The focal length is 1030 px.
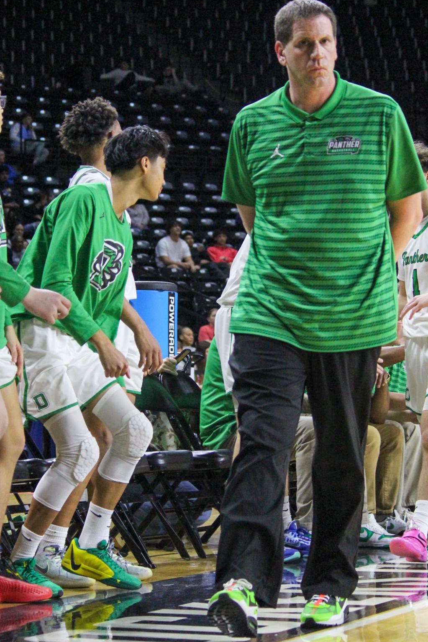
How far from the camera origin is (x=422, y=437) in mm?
4734

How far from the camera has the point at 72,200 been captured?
3.81 m

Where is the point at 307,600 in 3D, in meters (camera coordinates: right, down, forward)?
(0.26, 0.79, 2.91)

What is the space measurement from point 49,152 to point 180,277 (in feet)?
10.8

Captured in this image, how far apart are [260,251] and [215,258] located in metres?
11.0

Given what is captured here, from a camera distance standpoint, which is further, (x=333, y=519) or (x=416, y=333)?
(x=416, y=333)

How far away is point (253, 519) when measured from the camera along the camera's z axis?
2674mm

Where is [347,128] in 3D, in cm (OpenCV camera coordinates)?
(37, -54, 287)

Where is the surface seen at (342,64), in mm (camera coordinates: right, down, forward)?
(2351, -4703, 18666)

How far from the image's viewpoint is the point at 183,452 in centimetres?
474

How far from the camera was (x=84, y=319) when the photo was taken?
11.7 feet

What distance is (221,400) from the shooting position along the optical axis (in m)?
5.20

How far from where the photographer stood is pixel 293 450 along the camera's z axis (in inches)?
212

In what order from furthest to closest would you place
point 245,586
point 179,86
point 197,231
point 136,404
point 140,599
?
1. point 179,86
2. point 197,231
3. point 136,404
4. point 140,599
5. point 245,586

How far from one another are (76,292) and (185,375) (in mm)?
2198

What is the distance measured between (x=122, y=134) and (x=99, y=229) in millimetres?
466

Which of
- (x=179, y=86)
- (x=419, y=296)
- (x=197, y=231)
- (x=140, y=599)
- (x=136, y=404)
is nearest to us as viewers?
(x=140, y=599)

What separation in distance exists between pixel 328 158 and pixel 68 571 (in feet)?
6.17

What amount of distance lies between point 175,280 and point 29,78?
607 cm

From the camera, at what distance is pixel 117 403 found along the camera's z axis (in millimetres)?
3864

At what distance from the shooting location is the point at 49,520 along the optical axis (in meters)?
3.71

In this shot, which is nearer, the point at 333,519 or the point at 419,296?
the point at 333,519
